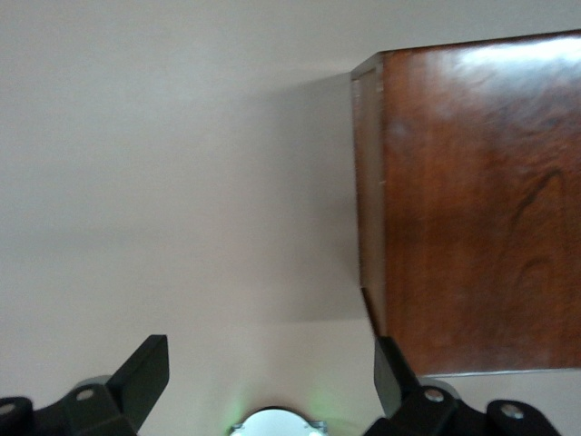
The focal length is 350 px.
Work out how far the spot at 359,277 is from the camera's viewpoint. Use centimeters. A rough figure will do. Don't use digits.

Fifty-nine centimetres

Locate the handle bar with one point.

No handle bar in this image

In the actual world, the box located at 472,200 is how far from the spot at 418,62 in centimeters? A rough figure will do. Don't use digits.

Fourteen centimetres

